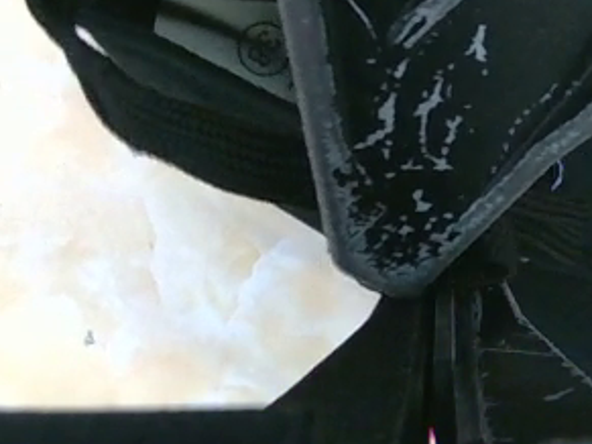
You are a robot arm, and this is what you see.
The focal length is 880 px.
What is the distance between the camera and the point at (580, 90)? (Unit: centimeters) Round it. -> around 9 cm
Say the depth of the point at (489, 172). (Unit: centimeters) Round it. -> around 10 cm
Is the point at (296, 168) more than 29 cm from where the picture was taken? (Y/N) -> N
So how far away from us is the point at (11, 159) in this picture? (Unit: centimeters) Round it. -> around 26 cm
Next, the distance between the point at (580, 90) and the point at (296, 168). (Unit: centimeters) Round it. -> around 8 cm
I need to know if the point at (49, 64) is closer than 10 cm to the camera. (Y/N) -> N
